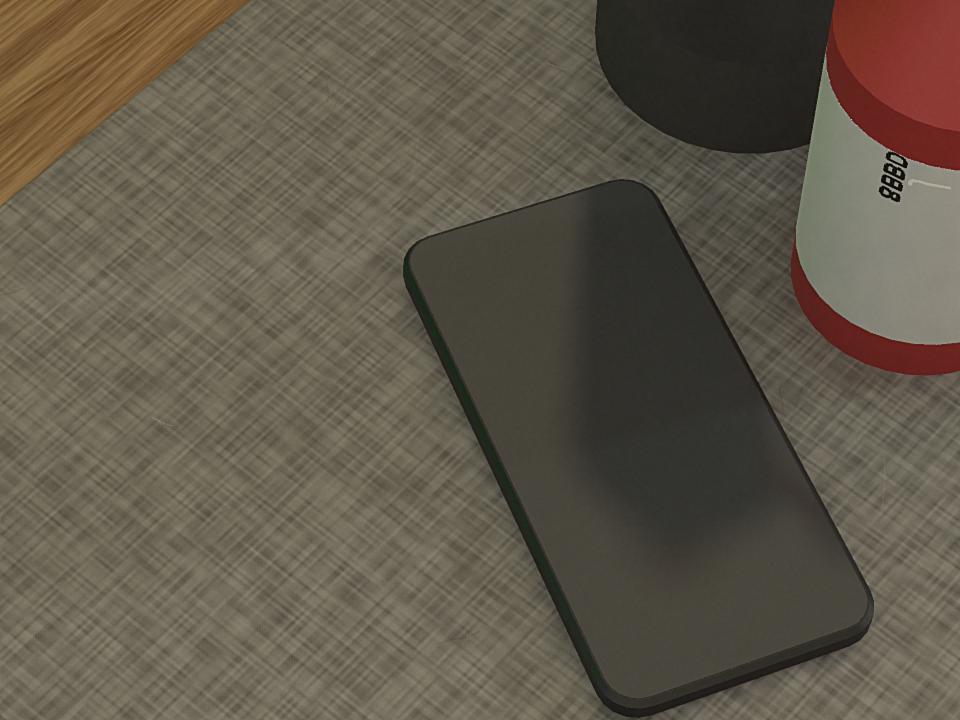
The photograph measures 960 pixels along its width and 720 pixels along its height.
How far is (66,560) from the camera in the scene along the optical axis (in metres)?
0.78

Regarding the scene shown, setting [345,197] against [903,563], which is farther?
[345,197]

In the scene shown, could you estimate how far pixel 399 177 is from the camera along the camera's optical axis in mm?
850

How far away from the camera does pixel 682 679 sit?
0.75 m

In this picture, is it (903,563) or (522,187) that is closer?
(903,563)

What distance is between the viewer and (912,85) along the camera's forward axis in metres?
0.73

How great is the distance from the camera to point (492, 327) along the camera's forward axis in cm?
81.0

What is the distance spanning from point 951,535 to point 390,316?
6.55 inches

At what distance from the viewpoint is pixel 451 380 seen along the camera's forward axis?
0.81 m

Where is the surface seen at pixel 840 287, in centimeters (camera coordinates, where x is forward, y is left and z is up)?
(79.7, -9.8, 2.0)

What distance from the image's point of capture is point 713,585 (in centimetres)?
76.4

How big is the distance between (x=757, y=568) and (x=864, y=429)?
0.196 feet

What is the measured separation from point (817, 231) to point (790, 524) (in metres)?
0.08

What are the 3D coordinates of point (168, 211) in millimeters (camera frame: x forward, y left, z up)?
(842, 89, 43)

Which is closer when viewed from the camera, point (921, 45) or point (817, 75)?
point (921, 45)

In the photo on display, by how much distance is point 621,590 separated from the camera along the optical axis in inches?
30.04

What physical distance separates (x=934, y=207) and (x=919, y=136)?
27 mm
